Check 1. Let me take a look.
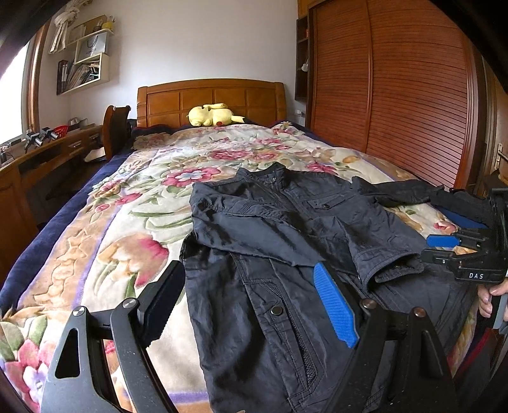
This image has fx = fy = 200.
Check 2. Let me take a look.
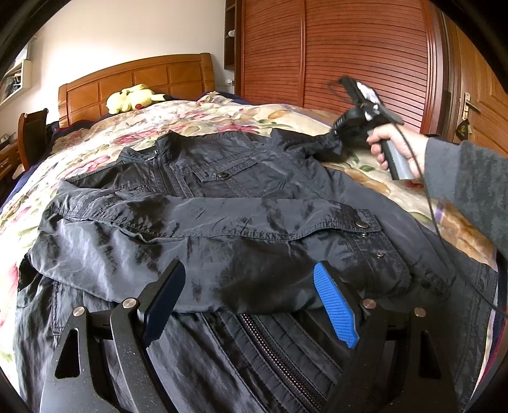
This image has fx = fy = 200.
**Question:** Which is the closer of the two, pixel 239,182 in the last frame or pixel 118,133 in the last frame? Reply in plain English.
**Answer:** Pretty sure it's pixel 239,182 in the last frame.

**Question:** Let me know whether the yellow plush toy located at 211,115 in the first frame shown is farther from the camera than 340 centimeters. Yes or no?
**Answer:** no

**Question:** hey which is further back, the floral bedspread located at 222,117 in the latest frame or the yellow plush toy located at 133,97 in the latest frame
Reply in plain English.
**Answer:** The yellow plush toy, it's more distant.

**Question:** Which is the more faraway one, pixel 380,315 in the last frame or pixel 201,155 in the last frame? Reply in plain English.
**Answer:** It would be pixel 201,155 in the last frame.

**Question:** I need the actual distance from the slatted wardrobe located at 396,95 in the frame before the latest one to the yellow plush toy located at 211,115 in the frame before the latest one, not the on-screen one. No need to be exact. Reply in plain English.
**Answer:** Around 137 centimeters.

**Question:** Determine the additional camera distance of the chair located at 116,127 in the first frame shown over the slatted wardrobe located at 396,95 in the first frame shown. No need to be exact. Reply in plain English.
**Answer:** Roughly 30 centimeters farther from the camera.

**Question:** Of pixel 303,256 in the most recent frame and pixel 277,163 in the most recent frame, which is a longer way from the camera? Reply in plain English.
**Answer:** Pixel 277,163 in the most recent frame is further away.

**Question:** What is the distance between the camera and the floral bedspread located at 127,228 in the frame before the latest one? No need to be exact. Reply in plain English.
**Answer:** It's 39 centimeters away.

